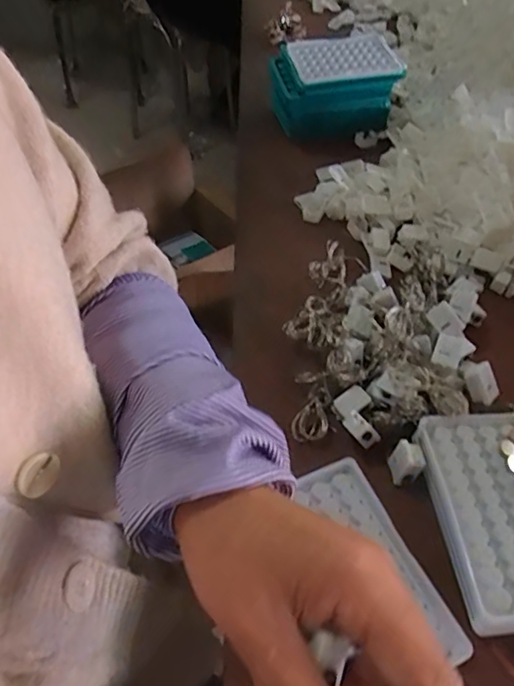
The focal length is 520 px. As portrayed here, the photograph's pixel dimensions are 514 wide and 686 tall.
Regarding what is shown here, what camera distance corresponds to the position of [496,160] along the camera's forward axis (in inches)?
20.23

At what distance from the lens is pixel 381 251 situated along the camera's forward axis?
51.6 cm

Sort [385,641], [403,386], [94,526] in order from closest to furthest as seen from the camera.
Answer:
[385,641], [94,526], [403,386]

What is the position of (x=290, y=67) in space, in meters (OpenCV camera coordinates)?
(0.041, -0.339, 0.641)

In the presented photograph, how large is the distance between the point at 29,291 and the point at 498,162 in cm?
47.4

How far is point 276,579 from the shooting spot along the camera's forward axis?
0.648ft

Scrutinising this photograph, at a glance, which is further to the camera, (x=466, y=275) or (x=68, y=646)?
(x=466, y=275)

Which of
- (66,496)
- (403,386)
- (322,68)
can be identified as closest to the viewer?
(66,496)

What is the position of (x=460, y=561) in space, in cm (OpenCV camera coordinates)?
(11.7, 12.5, 30.0)

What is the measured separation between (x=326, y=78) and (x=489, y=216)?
272mm

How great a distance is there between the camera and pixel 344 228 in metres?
0.548

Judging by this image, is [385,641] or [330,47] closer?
[385,641]

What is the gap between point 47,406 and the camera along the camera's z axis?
25.0 cm

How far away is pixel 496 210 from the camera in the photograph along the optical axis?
1.620 feet

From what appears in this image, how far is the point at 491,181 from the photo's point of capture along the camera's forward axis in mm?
509

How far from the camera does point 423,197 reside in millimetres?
533

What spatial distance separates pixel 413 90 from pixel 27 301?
71.3 cm

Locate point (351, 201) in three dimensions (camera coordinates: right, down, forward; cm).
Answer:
(9.8, -14.7, 54.4)

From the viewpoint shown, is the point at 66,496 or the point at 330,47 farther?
the point at 330,47

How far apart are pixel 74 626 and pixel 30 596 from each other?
34mm

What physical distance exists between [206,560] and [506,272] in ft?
1.331

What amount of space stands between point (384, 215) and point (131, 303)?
0.311 m

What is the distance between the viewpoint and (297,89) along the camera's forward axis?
62.6 centimetres
